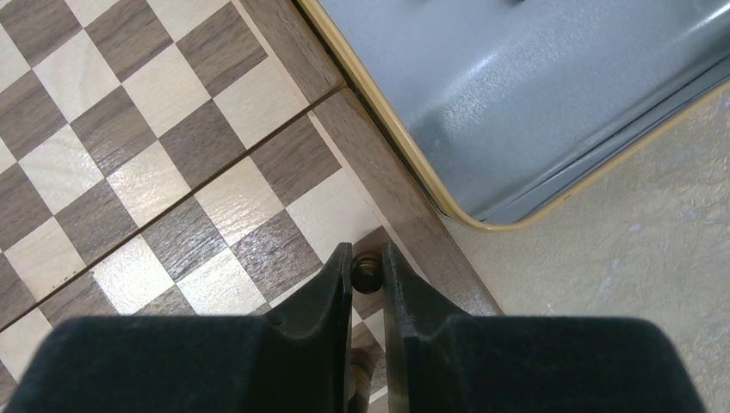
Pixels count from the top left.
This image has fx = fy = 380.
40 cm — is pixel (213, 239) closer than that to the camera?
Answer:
Yes.
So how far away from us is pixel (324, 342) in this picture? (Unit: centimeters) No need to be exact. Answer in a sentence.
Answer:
Pixel (324, 342) appears at a camera distance of 6 cm.
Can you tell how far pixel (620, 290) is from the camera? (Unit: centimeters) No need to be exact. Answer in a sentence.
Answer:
The distance from the camera to pixel (620, 290) is 18 cm.
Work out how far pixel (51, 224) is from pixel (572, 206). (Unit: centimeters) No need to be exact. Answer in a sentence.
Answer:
From pixel (51, 224) to pixel (572, 206) it is 24 cm.
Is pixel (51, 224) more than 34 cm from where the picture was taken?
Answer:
No.
